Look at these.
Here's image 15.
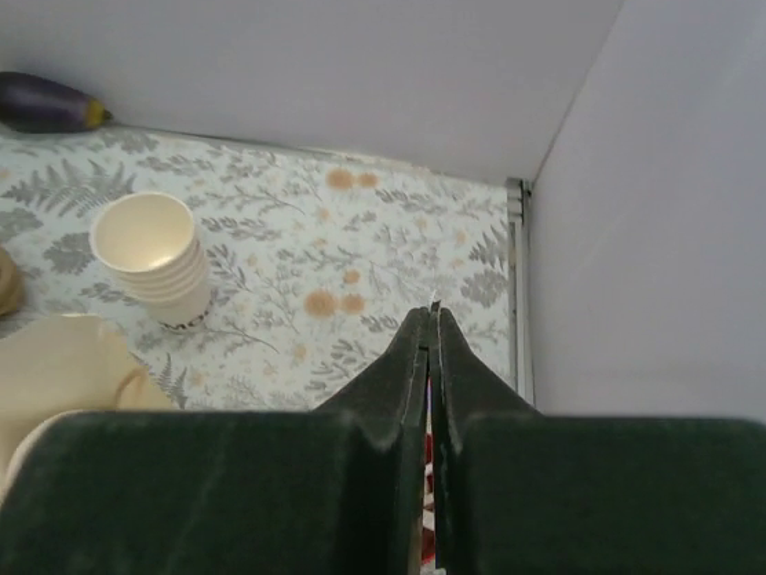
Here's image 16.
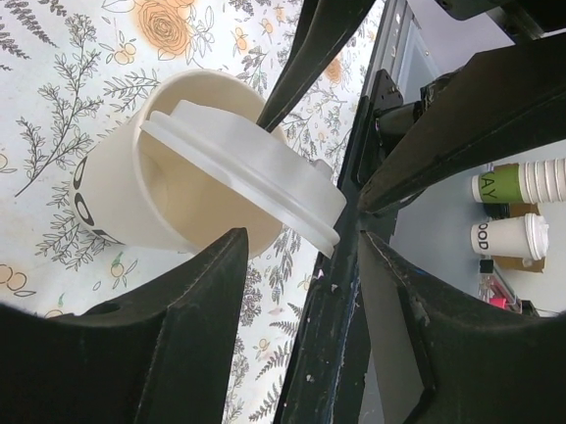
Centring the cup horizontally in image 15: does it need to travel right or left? right
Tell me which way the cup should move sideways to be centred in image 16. left
